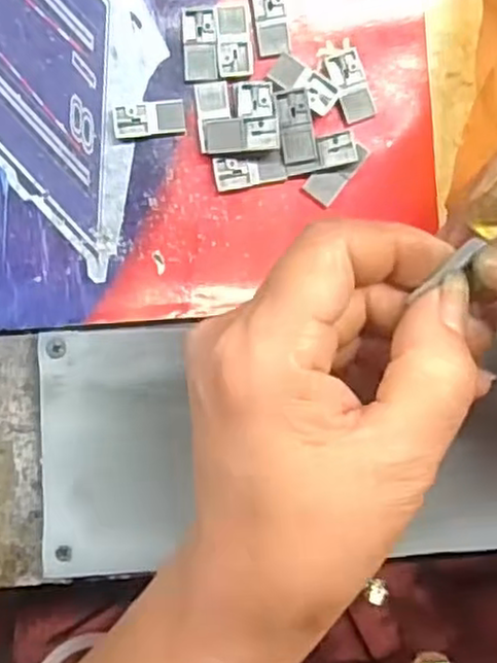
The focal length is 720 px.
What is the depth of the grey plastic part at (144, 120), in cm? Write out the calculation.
Edges: (112, 124), (185, 115)
Real size ≈ 2.9 cm
Apparent size = √((185 - 112)² + (124 - 115)²) = 74 px
Distance from the camera = focal length × real size / apparent size = 720 × 2.9 / 74 = 28.2 cm
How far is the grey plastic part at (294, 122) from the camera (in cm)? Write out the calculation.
Edges: (289, 90), (300, 164)
Real size ≈ 2.9 cm
Apparent size = √((300 - 289)² + (164 - 90)²) = 75 px
Distance from the camera = focal length × real size / apparent size = 720 × 2.9 / 75 = 27.8 cm
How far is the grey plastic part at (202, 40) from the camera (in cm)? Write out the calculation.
Edges: (197, 7), (202, 82)
Real size ≈ 3.0 cm
Apparent size = √((202 - 197)² + (82 - 7)²) = 75 px
Distance from the camera = focal length × real size / apparent size = 720 × 3.0 / 75 = 28.8 cm
